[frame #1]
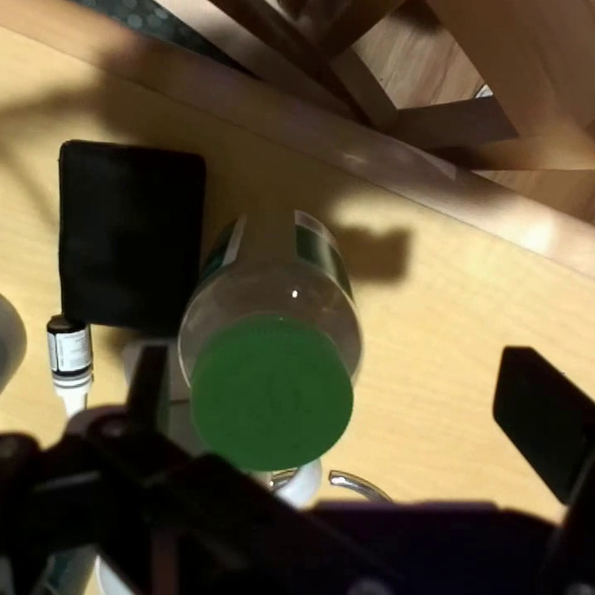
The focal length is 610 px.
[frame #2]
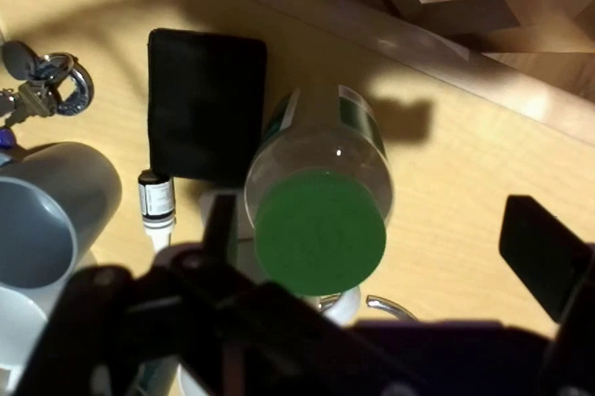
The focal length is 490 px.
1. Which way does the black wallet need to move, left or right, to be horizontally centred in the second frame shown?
right
